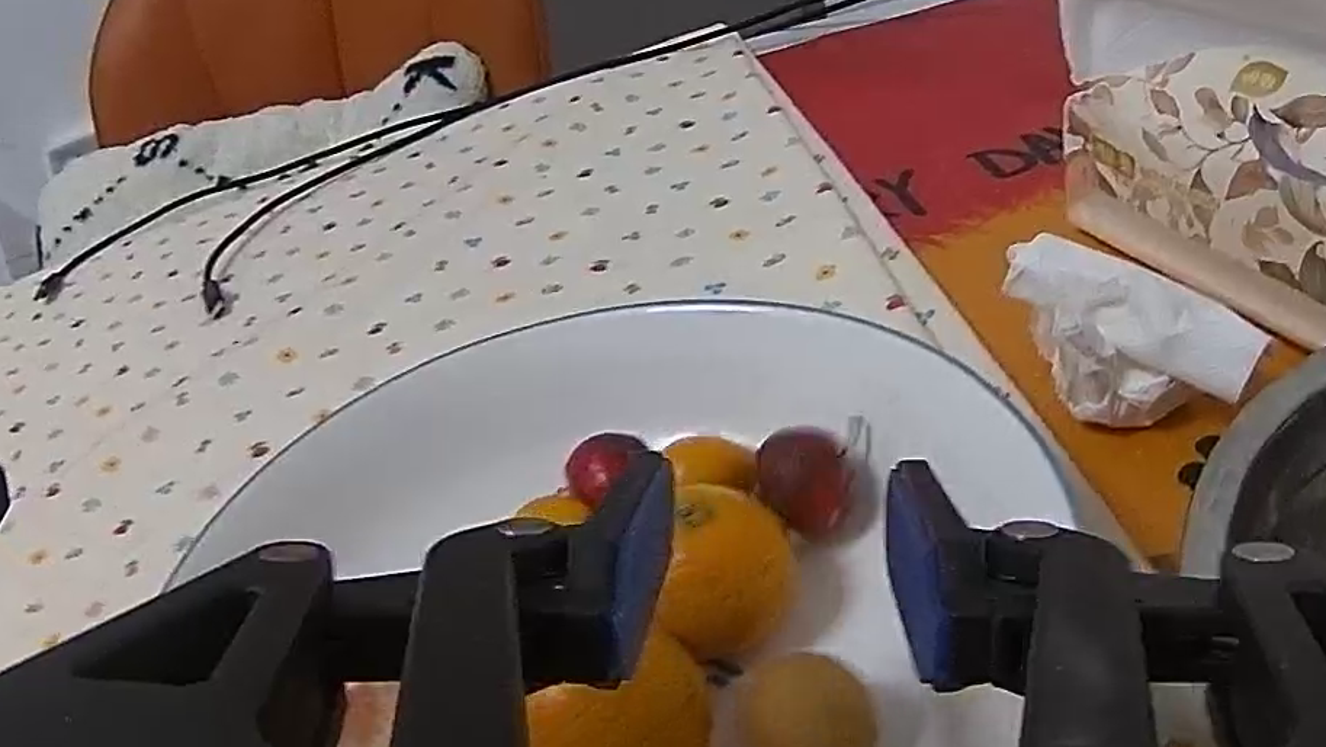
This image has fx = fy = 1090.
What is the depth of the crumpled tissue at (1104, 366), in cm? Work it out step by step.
Physical span ~ 4.2 cm
Edges: (1079, 418), (1151, 271)
Apparent span = sqrt((1151 - 1079)**2 + (418 - 271)**2) = 164 px
Distance = focal length * physical span / apparent span = 1090 * 4.2 / 164 = 27.9 cm
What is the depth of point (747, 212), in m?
0.415
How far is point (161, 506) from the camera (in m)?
0.312
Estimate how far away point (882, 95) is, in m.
0.498
